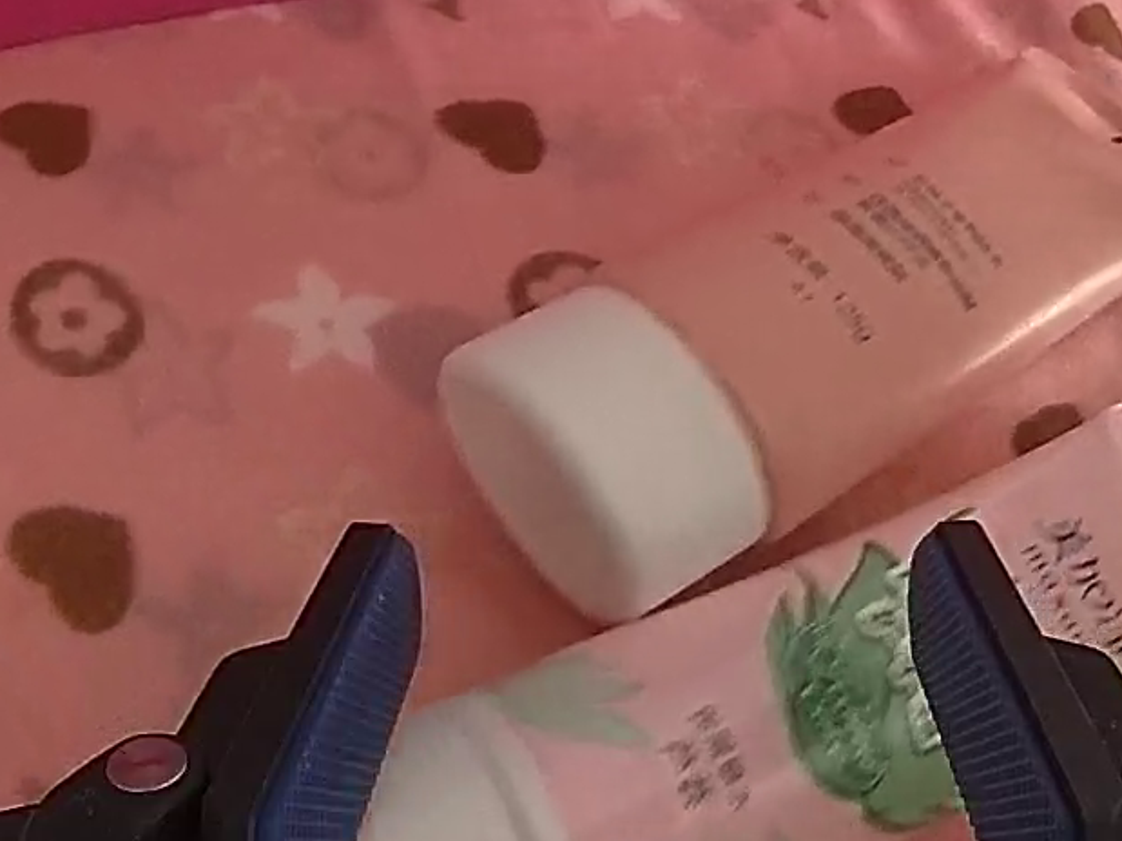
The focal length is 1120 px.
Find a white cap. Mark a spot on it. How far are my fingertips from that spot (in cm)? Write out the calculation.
Where the fingertips would meet: at (665, 551), depth ≈ 13.1 cm
White cap: at (606, 444), depth ≈ 13.2 cm
Forward = object depth − fingertip depth = 13.2 − 13.1 = 0.1 cm
Right of the fingertips ≈ -0.7 cm
Down from the fingertips ≈ -1.3 cm
Distance = √(forward² + right² + down²) = √(0.1² + (-0.7)² + (-1.3)²) = 1.5 cm
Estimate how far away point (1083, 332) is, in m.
0.21
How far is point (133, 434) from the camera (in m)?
0.15
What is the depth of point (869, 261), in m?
0.16
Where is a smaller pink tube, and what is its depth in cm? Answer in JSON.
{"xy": [747, 740], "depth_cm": 11.7}
